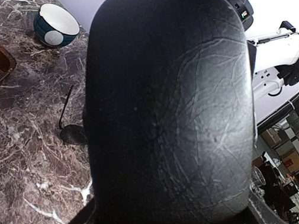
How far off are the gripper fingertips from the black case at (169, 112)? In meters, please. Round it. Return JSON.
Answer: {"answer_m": 0.06}
